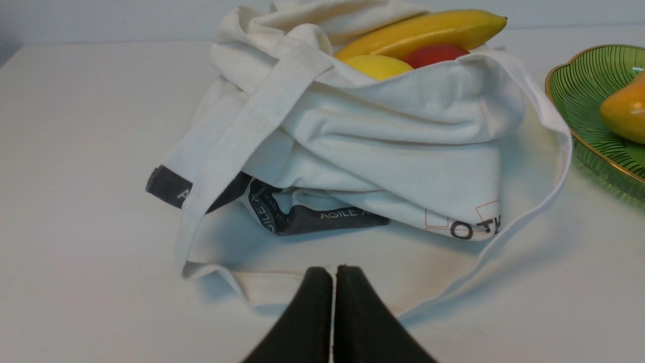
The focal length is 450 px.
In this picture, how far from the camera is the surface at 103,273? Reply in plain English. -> The depth of the surface at 103,273 is 0.291 m.
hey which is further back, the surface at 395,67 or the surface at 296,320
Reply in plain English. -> Measured from the camera, the farther of the surface at 395,67 and the surface at 296,320 is the surface at 395,67.
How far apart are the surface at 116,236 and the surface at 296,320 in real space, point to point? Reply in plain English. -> distance from the surface at 116,236 to the surface at 296,320 is roughly 0.266 m
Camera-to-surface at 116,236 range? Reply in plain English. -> From the viewpoint of this photo, the surface at 116,236 is 0.314 m away.
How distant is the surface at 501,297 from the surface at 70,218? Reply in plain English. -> The real-world distance between the surface at 70,218 and the surface at 501,297 is approximately 0.297 m.
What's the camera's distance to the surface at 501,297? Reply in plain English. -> Looking through the camera, the surface at 501,297 is about 0.279 m away.
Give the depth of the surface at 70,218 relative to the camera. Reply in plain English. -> Measured from the camera, the surface at 70,218 is 0.327 m away.
